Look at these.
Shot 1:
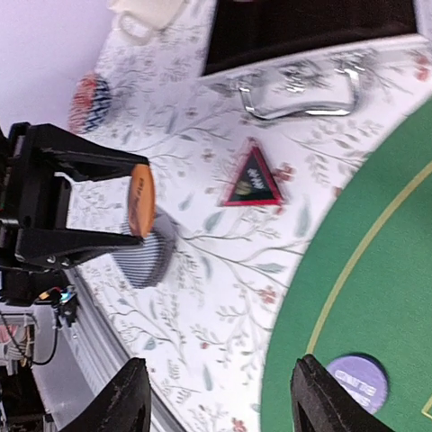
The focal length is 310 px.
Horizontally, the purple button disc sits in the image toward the right.
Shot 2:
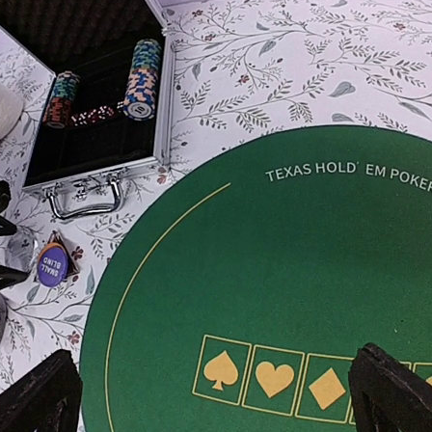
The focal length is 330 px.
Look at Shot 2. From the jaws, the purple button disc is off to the left as seen in the photo.
